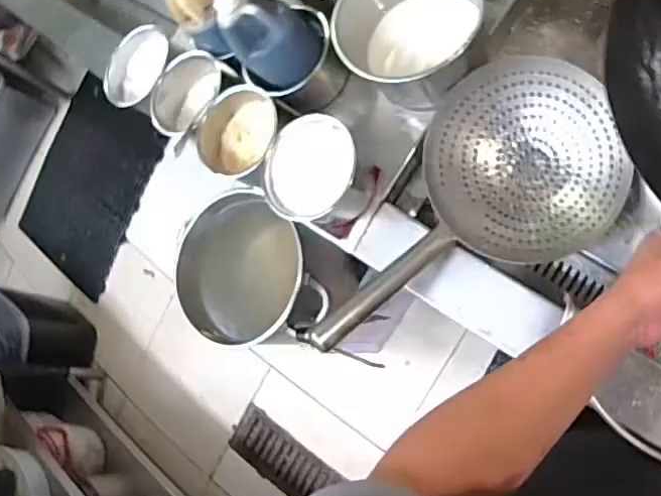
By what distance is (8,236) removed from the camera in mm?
2310

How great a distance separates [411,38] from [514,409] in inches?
20.07

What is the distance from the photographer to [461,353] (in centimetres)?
154.3

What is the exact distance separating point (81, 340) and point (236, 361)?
0.596 m

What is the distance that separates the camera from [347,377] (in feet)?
5.346

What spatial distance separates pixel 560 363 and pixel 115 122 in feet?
6.557

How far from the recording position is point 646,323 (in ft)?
1.440

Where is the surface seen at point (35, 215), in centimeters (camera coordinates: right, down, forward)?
(-116.0, -11.8, 220.4)

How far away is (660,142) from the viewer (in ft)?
1.691

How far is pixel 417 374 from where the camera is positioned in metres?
1.545

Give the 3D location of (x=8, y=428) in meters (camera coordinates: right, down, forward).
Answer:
(-0.822, 0.418, 1.335)

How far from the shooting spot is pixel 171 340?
192.2cm

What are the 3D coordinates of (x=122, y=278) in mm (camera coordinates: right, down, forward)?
(-722, 100, 2045)

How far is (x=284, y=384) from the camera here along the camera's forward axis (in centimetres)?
172.4

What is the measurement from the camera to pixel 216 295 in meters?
1.103

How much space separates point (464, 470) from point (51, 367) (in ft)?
5.547
